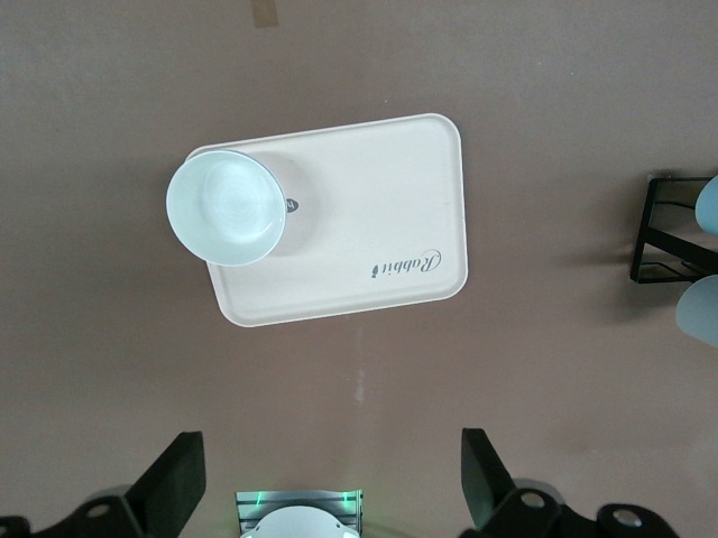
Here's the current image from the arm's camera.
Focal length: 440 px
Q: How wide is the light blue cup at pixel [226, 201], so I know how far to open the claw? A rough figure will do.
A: 12 centimeters.
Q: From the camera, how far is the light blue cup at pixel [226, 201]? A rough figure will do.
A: 48 centimeters.
